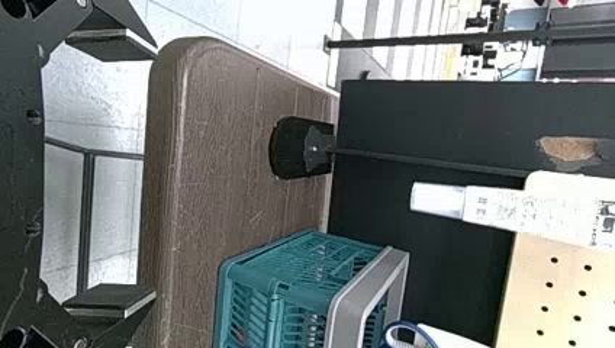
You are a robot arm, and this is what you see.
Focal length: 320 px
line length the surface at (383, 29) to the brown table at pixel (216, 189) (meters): 2.35
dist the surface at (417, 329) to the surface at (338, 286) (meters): 0.11
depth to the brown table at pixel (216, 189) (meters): 0.30
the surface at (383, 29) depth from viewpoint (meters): 2.29
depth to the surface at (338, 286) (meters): 0.30
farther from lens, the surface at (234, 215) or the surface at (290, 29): surface at (290, 29)
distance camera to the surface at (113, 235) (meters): 0.88
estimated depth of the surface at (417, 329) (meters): 0.34
